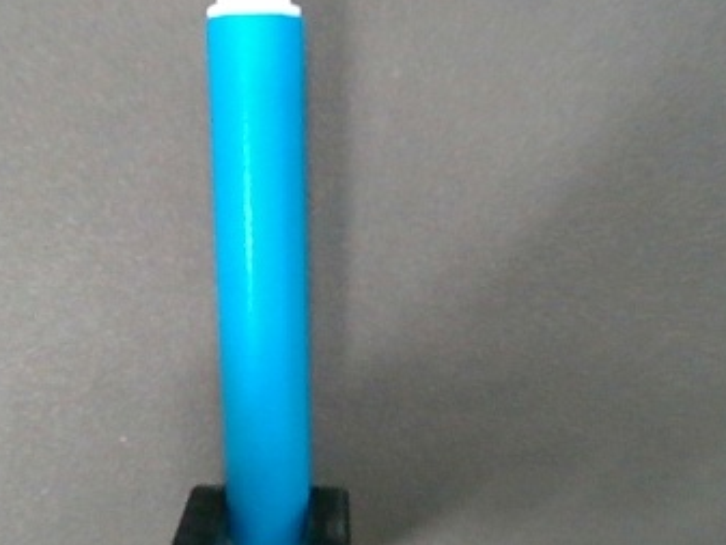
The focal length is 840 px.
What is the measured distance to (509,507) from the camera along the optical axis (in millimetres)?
169

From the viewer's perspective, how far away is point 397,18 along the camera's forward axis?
150mm

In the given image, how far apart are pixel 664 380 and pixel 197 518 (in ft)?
0.302

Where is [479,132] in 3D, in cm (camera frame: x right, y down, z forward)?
(2.1, -2.6, 15.5)

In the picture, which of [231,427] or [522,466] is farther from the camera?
[522,466]

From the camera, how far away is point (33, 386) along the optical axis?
0.160 metres

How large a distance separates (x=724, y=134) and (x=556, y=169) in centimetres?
3.1

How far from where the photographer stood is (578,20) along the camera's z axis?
152 millimetres

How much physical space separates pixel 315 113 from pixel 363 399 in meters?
0.056

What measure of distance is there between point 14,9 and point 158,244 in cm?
5.0

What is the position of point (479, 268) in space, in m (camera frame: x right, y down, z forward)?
(0.022, -0.001, 0.159)

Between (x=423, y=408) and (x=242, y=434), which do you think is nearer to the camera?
(x=242, y=434)

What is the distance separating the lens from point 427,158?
0.155 metres

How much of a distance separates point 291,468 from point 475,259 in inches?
2.02

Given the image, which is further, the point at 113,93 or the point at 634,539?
the point at 634,539

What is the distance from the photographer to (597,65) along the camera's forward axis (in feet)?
0.503

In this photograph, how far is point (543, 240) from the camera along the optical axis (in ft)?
0.521

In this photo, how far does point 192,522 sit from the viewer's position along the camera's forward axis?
14.6 centimetres

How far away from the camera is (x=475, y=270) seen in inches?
6.27

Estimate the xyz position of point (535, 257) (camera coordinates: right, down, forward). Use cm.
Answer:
(3.2, -0.3, 15.9)

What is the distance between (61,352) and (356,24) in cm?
8.4
